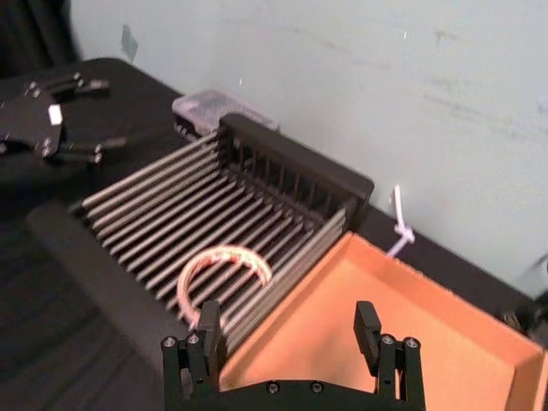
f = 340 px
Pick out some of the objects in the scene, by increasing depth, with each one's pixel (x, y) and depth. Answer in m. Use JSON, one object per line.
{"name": "orange cardboard box", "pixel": [472, 361], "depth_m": 0.311}
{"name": "copper ring", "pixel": [241, 255], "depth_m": 0.357}
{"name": "black dish rack", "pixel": [128, 243], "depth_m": 0.371}
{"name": "white cable tie", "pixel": [406, 233], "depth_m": 0.408}
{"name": "clear plastic container", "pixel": [204, 110], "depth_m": 0.516}

